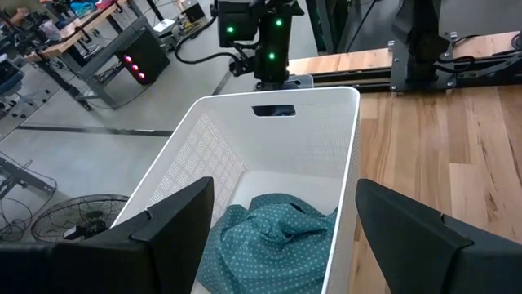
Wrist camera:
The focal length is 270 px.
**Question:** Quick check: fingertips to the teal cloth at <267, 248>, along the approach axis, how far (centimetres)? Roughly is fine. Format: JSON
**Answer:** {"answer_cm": 20}

